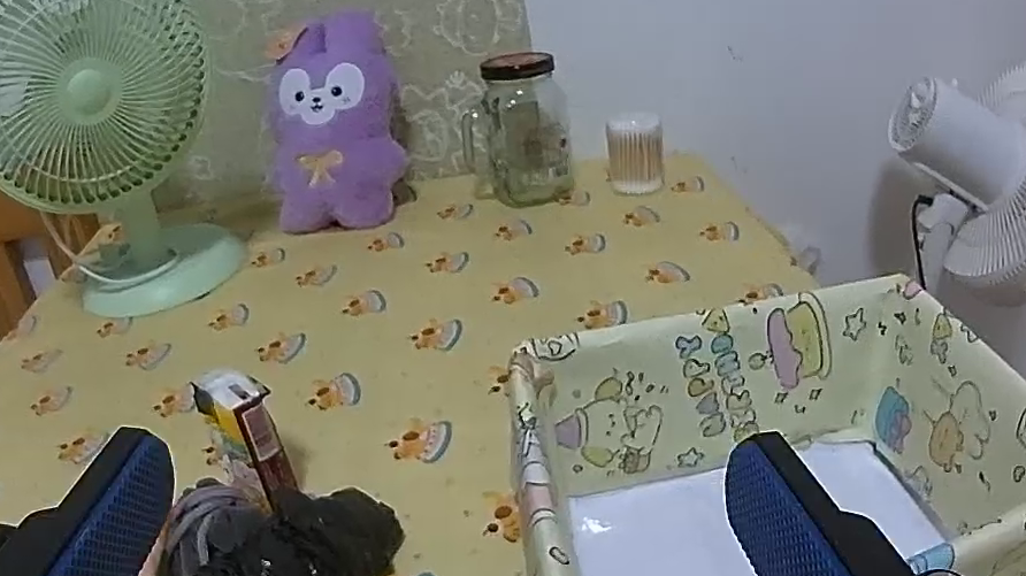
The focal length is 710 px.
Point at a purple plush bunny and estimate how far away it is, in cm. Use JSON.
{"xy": [341, 166], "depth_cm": 67.8}
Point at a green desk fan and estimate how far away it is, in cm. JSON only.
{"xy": [85, 62], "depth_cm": 47.3}
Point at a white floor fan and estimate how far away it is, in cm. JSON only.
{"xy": [1018, 161], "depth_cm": 57.3}
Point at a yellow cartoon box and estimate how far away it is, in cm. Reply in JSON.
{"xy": [865, 374], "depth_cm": 29.5}
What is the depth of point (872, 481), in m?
0.286
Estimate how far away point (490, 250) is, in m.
0.612
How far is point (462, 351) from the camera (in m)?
0.472
